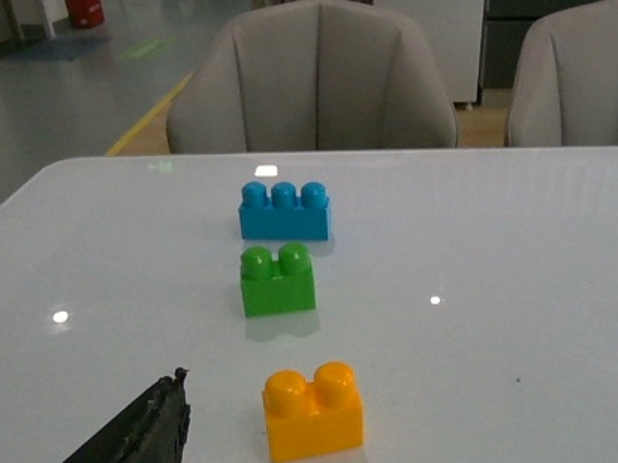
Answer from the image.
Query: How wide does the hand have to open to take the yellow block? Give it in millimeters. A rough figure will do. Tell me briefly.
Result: A grasp on the yellow block requires a jaw opening of about 64 millimetres.
